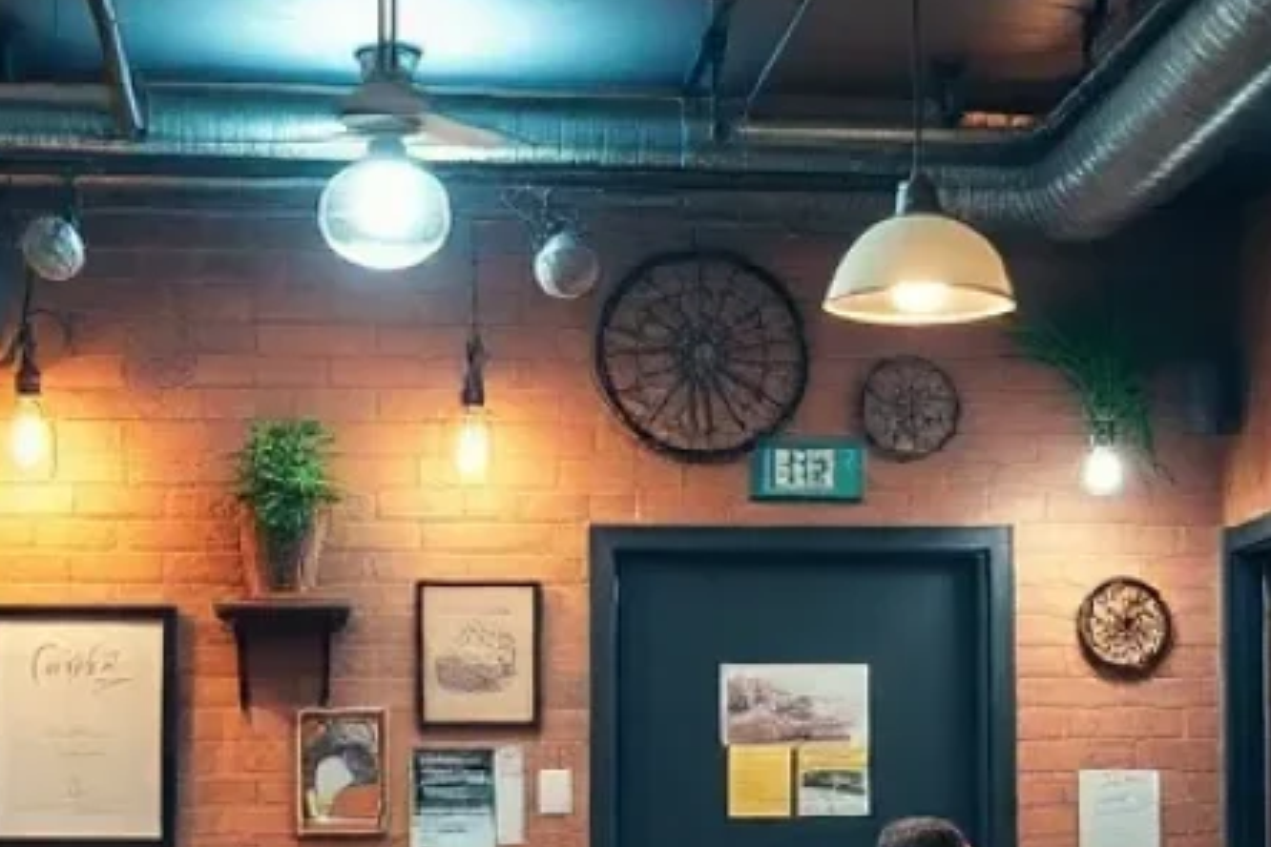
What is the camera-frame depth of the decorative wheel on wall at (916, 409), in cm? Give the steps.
Edge pixels: (910, 353), (910, 463)
Real size across the line of sight: about 29.7 cm
Apparent size = 463 - 353 = 110 px
Focal length: about 3180 px
Depth = focal length * real size / apparent size = 3180 * 29.7 / 110 = 858.6 cm
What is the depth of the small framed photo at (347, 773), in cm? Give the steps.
Edge pixels: (341, 707), (341, 840)
Real size across the line of sight: about 34.7 cm
Apparent size = 840 - 707 = 133 px
Depth = focal length * real size / apparent size = 3180 * 34.7 / 133 = 829.7 cm
